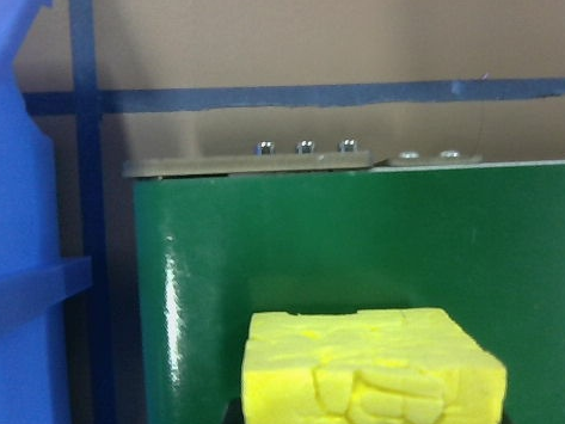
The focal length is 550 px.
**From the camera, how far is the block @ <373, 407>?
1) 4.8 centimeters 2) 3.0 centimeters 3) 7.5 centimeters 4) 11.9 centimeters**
4) 11.9 centimeters

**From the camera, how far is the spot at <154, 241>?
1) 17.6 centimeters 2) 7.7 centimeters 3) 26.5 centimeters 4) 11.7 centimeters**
1) 17.6 centimeters

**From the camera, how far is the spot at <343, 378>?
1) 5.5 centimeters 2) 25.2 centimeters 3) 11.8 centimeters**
3) 11.8 centimeters

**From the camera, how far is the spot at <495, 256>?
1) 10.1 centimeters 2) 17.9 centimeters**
2) 17.9 centimeters

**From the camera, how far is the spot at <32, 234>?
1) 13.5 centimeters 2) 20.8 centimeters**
2) 20.8 centimeters

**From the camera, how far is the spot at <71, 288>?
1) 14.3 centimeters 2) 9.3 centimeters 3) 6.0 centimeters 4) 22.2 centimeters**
4) 22.2 centimeters

